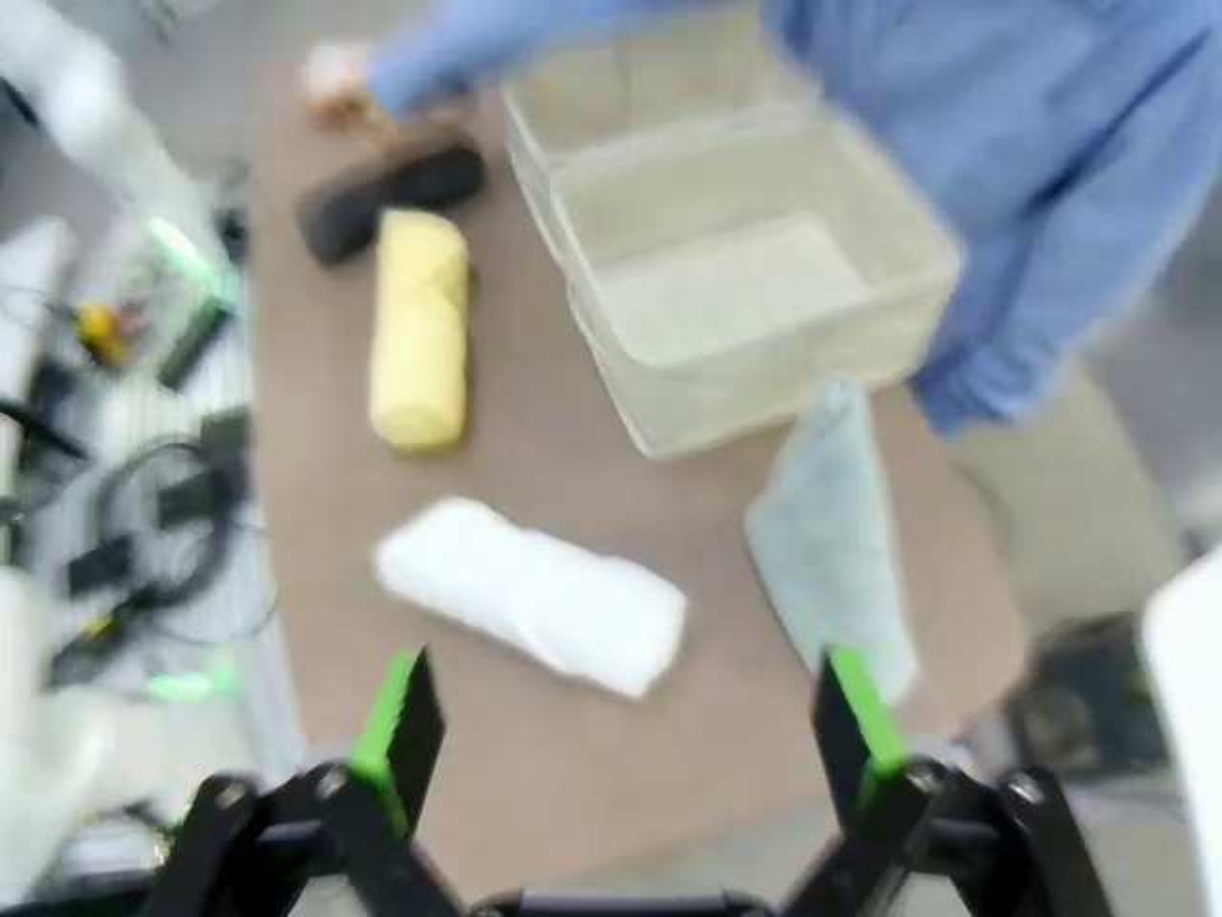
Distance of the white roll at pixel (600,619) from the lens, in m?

0.460 meters

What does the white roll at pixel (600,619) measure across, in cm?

8.1 centimeters

